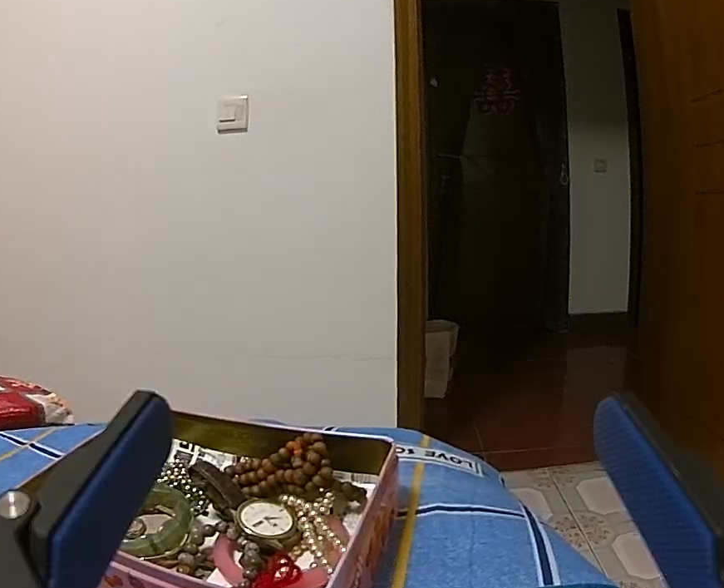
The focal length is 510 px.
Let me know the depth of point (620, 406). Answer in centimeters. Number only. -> 9.5
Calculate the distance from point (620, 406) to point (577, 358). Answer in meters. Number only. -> 2.674
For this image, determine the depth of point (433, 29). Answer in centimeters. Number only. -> 263.9
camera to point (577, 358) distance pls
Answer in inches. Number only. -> 99.2
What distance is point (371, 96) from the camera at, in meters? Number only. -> 1.249
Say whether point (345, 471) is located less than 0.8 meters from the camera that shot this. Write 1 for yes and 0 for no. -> 1
